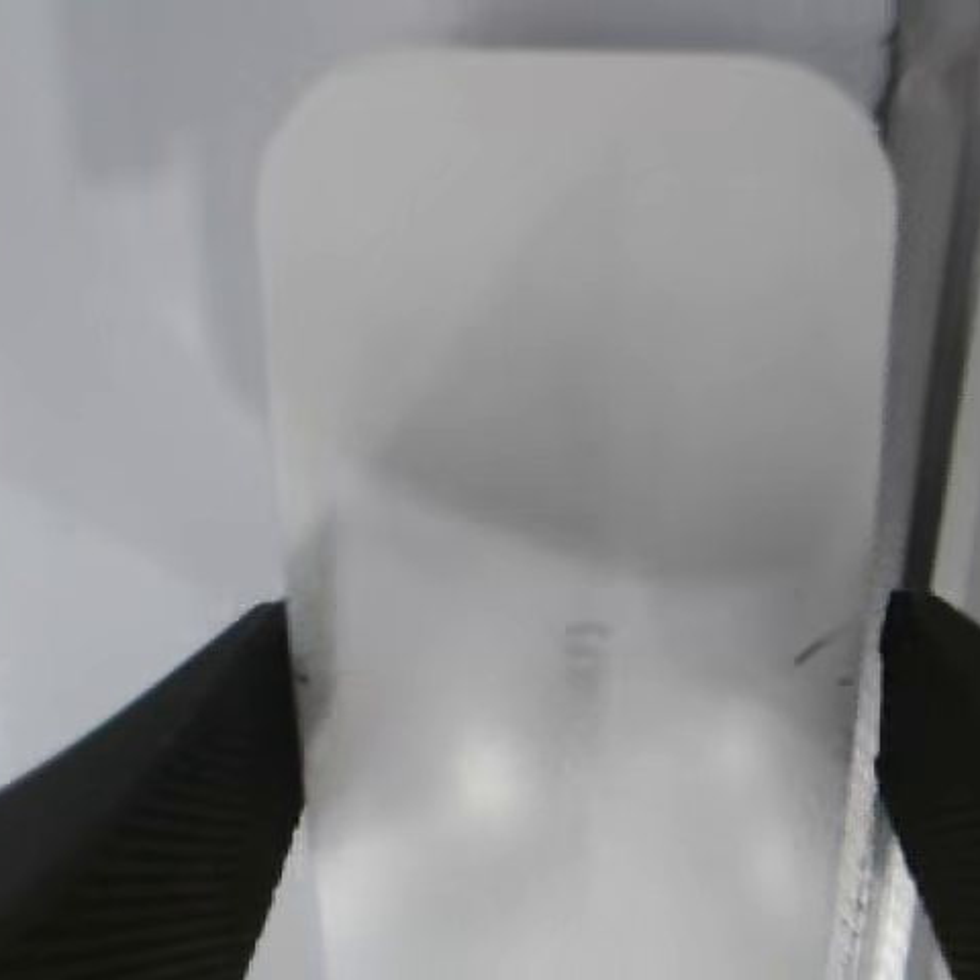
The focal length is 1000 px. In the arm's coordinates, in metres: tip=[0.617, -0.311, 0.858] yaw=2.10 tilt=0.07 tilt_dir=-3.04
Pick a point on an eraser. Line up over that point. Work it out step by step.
Eraser: at (580, 452)
Going straight down, the gripper lands at: (593, 662)
Error right in the image ≈ -0.002 m
Error up in the image ≈ 0.031 m
Image right, in the arm's axes = (cos(yaw), sin(yaw)) = (cos(2.10), sin(2.10)) = (-0.505, 0.863)
Image up, in the arm's axes = (-sin(yaw), cos(yaw)) = (-0.863, -0.505)
Move = error right × image right + error up × image up = -0.002 × (-0.505, 0.863) + 0.031 × (-0.863, -0.505) = (-0.026, -0.017) m
Goal = tip + move = (0.617, -0.311) + (-0.026, -0.017) = (0.591, -0.328) m
Length of the move = √((-0.026)² + (-0.017)²) = 0.031 m
Already lined up (within 0.02 m)? 0.031 ≥ 0.02, so no
